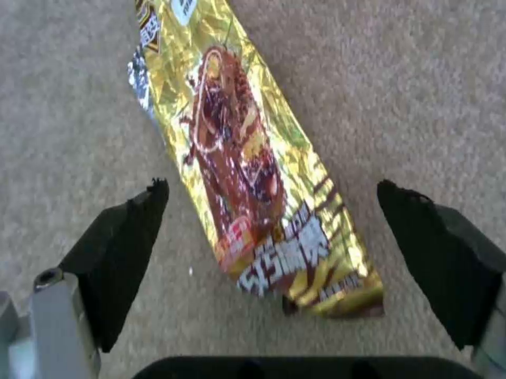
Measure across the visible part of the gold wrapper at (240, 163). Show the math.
Physical size ≈ 7.2 cm
Opposite edges: (188, 190), (304, 132)
Apparent size = √((304 - 188)² + (190 - 132)²) = 130 px
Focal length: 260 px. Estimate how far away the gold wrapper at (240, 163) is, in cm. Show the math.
Depth = focal length · physical size / apparent size = 260 · 7.2 / 130 = 14.4 cm
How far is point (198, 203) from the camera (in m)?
0.152
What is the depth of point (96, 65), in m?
0.165
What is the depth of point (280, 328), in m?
0.142
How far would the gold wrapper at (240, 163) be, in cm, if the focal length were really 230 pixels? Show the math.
Depth = focal length · physical size / apparent size = 230 · 7.2 / 130 = 12.7 cm
